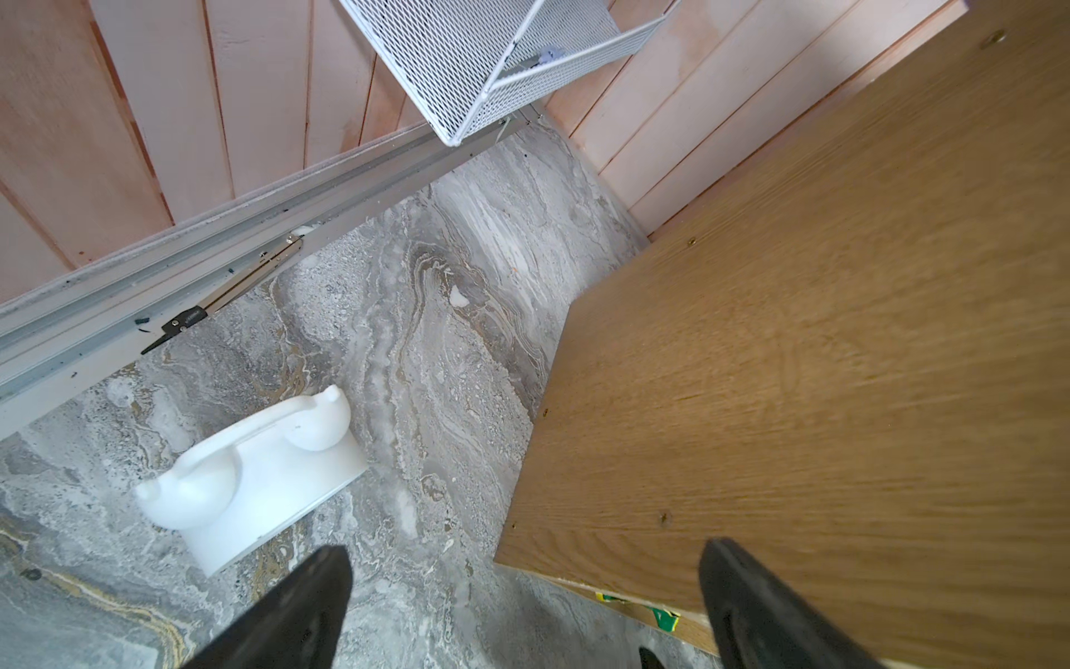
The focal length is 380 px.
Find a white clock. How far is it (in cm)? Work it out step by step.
Location: (249, 481)
Edges: (226, 427), (288, 525)
Apparent span = sqrt((288 - 226)^2 + (525 - 427)^2) = 116 px
True span: about 5.2 cm
Depth = focal length * true span / apparent span = 380 * 5.2 / 116 = 17.0 cm
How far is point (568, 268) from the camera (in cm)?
44.4
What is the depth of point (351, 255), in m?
0.32
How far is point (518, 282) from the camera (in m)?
0.40
